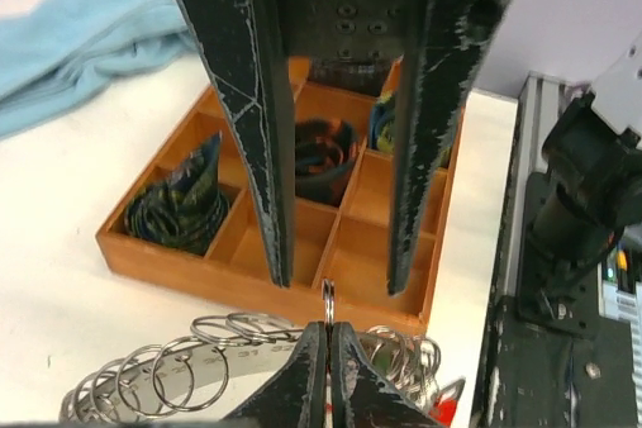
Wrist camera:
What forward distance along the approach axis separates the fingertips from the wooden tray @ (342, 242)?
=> I'd say 21.2 cm.
